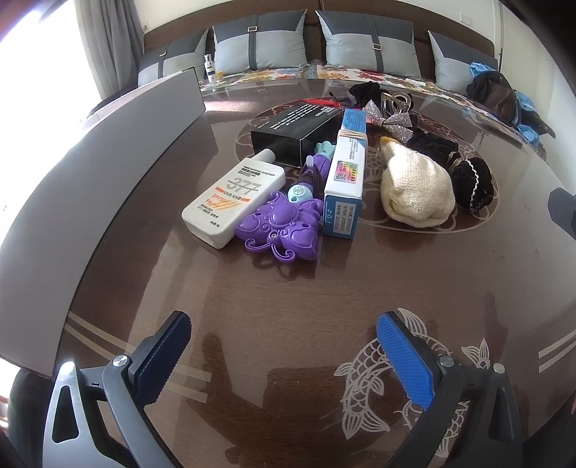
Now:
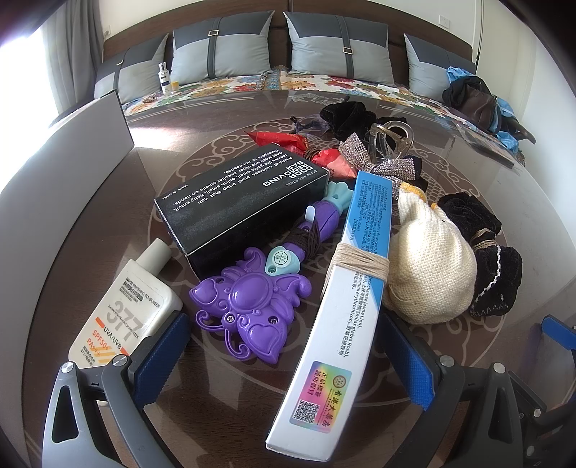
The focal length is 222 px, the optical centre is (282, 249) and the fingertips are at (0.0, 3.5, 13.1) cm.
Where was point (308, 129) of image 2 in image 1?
[341, 103]
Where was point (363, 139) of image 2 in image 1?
[377, 105]
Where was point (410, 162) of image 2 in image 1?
[407, 115]
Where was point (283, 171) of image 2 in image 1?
[326, 112]
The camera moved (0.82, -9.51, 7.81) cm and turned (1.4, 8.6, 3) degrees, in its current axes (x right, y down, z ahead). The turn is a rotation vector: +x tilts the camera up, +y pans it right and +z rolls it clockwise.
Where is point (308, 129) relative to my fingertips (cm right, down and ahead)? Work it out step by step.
Match in image 1: (341, 103)
Lens distortion: too large to triangulate
Depth ~ 24.6 cm
Right of the camera ~ 3.2 cm
Down from the camera ~ -15.0 cm
Offset = (right, down, depth) - fingertips = (3.2, -15.0, 24.6) - (0.0, 3.5, 13.1) = (3.2, -18.5, 11.5) cm
Is that point where the fingertips would close? no
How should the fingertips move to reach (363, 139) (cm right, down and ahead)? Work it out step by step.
Match in image 1: (377, 105)
Lens distortion: too large to triangulate
Depth ~ 18.4 cm
Right of the camera ~ 7.7 cm
Down from the camera ~ -10.6 cm
Offset = (right, down, depth) - fingertips = (7.7, -10.6, 18.4) - (0.0, 3.5, 13.1) = (7.7, -14.1, 5.3) cm
Is that point where the fingertips would close? no
